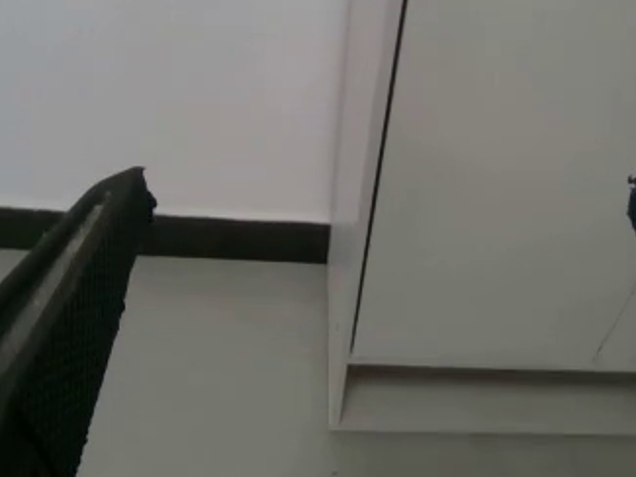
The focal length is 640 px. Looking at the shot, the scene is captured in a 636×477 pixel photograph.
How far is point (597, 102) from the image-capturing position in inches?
18.43

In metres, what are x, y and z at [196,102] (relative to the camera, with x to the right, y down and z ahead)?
(-0.153, -0.170, 0.793)

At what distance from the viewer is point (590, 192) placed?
527mm

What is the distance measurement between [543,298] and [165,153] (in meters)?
0.506

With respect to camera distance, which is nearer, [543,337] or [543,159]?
[543,159]

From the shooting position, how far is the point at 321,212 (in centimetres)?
90.7

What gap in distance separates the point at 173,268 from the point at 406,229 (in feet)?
1.590

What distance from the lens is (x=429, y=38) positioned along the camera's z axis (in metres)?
0.429

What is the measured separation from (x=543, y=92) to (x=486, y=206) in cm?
11.1

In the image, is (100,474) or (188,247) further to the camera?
(188,247)

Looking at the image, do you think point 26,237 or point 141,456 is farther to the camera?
point 26,237

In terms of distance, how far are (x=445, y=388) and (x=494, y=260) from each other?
0.974 ft

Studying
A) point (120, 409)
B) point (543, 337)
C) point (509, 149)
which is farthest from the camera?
point (120, 409)

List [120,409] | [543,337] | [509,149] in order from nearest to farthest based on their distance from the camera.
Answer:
[509,149]
[543,337]
[120,409]

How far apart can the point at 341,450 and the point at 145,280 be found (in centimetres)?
36.4

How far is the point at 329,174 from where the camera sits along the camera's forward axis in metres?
0.860

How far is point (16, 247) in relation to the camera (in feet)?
3.027

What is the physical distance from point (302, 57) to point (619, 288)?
17.10 inches

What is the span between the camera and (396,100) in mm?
461

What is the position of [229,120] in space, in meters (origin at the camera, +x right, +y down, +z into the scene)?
(-0.113, -0.151, 0.809)

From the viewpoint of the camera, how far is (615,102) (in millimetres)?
469

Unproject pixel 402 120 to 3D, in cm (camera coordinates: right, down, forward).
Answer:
(6.2, -8.9, 47.2)

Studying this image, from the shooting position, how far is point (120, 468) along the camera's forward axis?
29.27 inches
